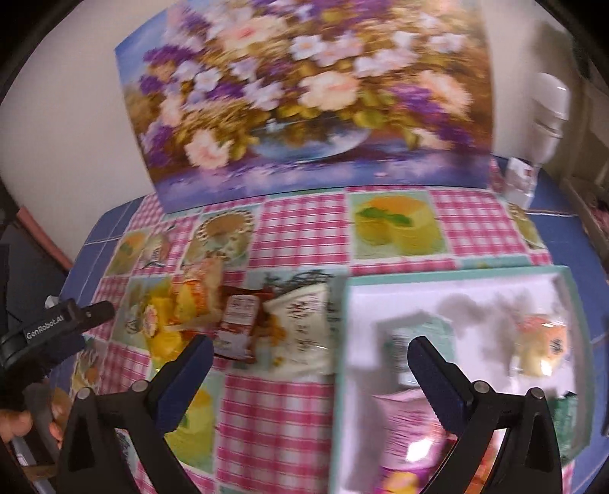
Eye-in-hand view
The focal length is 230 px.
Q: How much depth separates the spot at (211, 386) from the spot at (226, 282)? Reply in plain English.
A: That's about 2.7 inches.
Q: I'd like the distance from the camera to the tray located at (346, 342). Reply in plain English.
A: 7.6 inches or so.
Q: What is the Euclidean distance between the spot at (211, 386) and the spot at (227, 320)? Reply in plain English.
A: My estimate is 3.0 inches.
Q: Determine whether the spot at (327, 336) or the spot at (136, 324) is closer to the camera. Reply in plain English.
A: The spot at (327, 336) is closer.
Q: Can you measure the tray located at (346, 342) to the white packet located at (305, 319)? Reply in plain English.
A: approx 1.7 inches
